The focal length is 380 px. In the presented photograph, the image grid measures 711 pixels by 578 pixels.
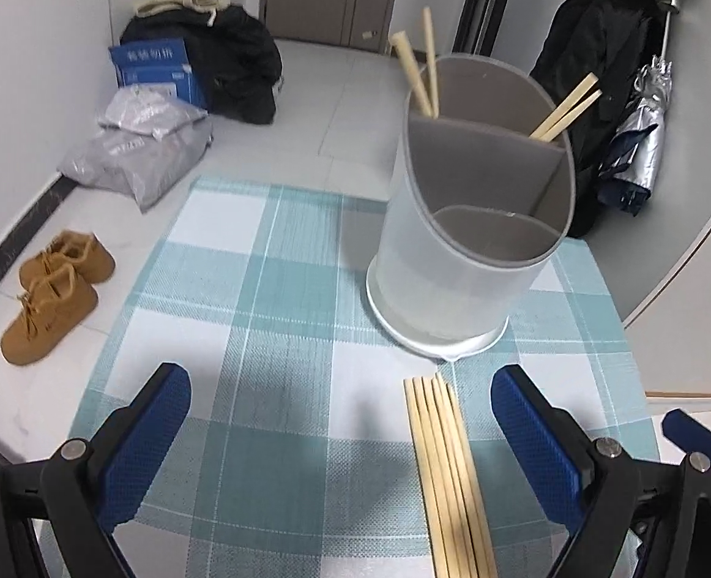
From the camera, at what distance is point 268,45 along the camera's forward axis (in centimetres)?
105.7

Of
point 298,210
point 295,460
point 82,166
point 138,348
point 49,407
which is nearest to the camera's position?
point 295,460

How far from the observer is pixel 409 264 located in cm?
21.5

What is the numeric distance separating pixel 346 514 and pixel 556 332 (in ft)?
0.754

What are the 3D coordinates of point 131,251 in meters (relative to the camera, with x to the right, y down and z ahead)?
(-0.539, -0.085, 0.795)

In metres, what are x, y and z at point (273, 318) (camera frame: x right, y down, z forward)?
(-0.058, 0.021, 0.264)

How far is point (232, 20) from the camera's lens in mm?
942

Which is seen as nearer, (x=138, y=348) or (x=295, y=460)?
(x=295, y=460)

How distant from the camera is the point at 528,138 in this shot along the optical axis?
0.200m

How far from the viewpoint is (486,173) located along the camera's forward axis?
0.217m

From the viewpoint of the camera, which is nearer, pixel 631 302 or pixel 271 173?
pixel 631 302

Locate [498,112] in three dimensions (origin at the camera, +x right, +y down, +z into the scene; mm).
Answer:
(95, -114, 216)

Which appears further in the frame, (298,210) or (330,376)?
(298,210)

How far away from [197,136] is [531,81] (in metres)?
1.054

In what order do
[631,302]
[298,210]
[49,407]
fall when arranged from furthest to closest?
[49,407] → [631,302] → [298,210]

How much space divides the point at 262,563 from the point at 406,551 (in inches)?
3.13

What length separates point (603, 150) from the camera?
40.9 centimetres

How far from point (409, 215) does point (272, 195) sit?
19.5 centimetres

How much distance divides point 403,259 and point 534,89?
145 mm

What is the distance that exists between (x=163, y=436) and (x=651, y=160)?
1.774 feet

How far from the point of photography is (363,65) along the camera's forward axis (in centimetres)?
188.3

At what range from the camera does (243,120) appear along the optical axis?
49.48 inches

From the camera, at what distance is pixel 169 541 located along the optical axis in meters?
0.154
